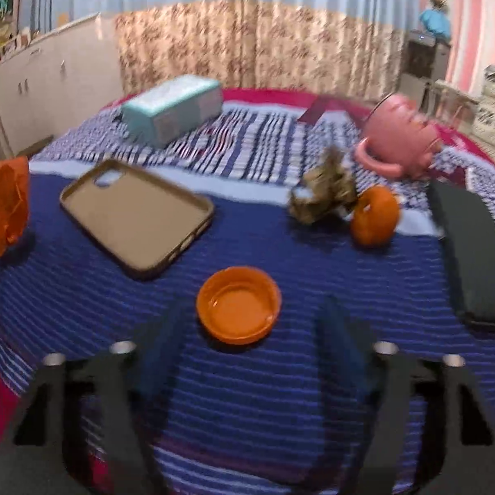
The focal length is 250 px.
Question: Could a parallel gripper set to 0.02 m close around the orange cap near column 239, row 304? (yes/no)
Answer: no

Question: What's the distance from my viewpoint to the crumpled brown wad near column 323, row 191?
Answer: 16 cm

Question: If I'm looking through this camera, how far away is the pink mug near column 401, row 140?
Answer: 20 cm

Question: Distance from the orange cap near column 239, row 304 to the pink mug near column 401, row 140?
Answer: 20 cm

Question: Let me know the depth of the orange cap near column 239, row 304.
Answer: 12 cm

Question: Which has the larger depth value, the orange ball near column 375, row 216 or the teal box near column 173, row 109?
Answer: the teal box

